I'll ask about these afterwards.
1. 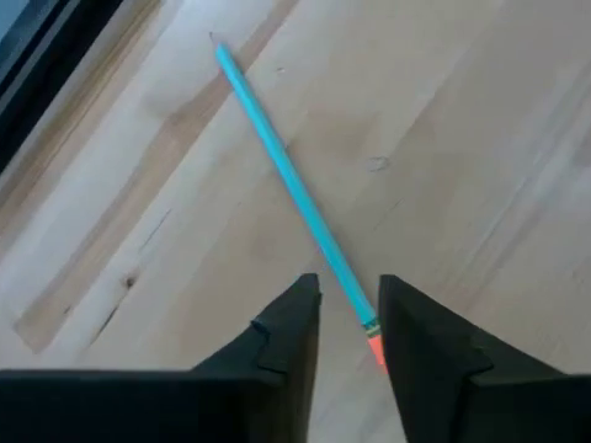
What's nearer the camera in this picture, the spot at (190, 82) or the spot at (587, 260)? spot at (587, 260)
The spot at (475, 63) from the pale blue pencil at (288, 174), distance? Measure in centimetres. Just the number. 9.8
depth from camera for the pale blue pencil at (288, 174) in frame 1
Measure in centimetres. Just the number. 18.8
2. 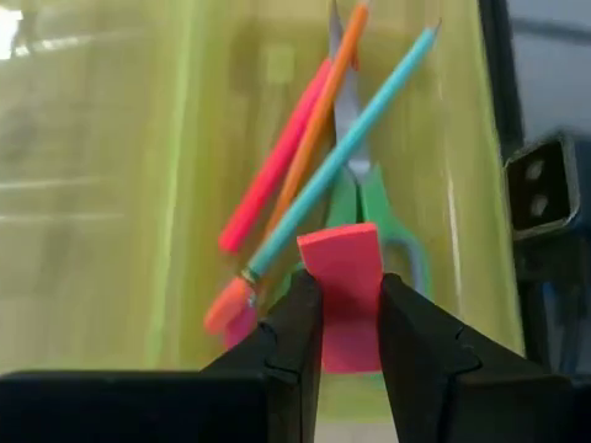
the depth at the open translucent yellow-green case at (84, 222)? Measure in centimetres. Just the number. 19.0
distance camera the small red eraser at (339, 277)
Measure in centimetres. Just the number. 9.3
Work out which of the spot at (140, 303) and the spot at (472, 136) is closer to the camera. spot at (140, 303)
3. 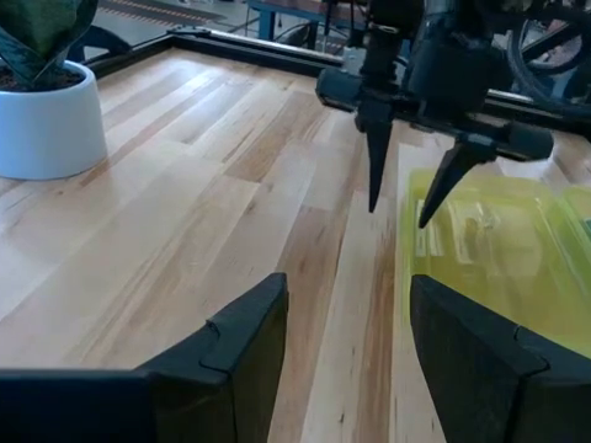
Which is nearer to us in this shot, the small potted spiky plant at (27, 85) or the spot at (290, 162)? small potted spiky plant at (27, 85)
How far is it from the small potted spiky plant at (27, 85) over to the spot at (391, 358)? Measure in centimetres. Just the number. 34.1
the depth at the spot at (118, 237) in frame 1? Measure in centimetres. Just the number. 20.7
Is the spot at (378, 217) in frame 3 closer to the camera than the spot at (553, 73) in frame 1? no
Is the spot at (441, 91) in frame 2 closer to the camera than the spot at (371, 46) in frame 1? no
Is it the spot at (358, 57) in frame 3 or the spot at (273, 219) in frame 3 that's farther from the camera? spot at (358, 57) in frame 3
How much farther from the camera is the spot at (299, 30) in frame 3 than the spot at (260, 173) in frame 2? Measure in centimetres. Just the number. 187.0
